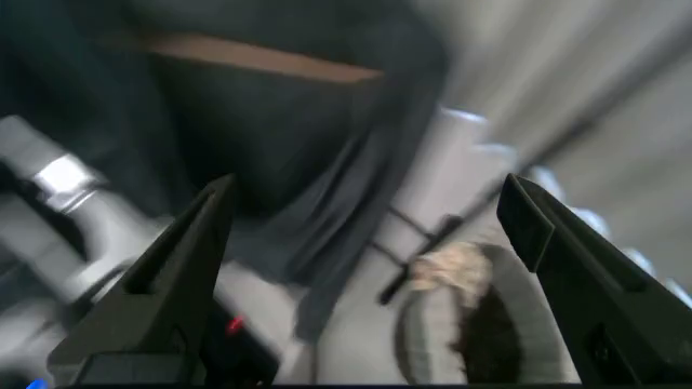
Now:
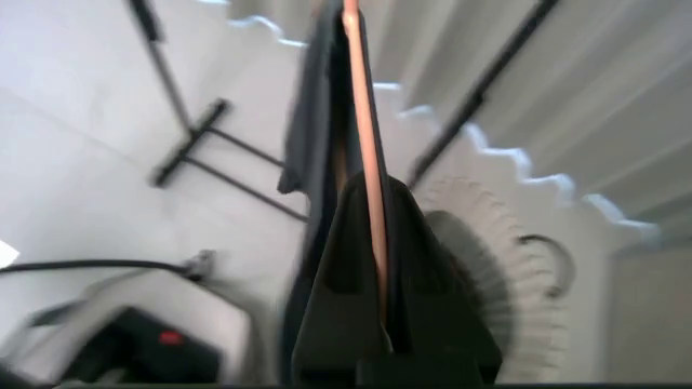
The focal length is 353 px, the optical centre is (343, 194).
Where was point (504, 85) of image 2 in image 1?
[598, 138]
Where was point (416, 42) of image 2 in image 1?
[512, 76]
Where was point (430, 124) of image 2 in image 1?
[506, 163]
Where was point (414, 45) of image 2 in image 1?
[508, 79]
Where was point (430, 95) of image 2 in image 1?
[513, 133]
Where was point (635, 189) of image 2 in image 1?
out of view
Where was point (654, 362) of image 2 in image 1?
out of view
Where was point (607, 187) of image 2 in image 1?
out of view
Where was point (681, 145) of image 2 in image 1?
out of view
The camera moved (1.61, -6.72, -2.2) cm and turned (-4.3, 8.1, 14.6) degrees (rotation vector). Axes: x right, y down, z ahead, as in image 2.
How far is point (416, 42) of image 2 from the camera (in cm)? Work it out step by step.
In image 1: (512, 76)
Lens distortion: small
With the camera's turn undone = (512, 76) rotated by (4.3, -8.1, -14.6) degrees = (422, 20)
Disparity in y = 20 - 42 = -22 px
Pixels from centre = 20 - 194 = -174 px
Depth = (focal length · move down - pixels from centre · move ahead) / disparity = (353 · (-6.72) - (-174) · (-2.2)) / (-22) = (-2372.16 - 382.8) / (-22) = -2754.96 / (-22) = 125.2 cm
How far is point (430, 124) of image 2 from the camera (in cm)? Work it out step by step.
In image 1: (506, 163)
Lens distortion: small
With the camera's turn undone = (506, 163) rotated by (4.3, -8.1, -14.6) degrees = (435, 106)
Disparity in y = 106 - 124 = -18 px
Pixels from centre = 106 - 194 = -88 px
Depth = (focal length · move down - pixels from centre · move ahead) / disparity = (353 · (-6.72) - (-88) · (-2.2)) / (-18) = (-2372.16 - 193.6) / (-18) = -2565.76 / (-18) = 142.5 cm
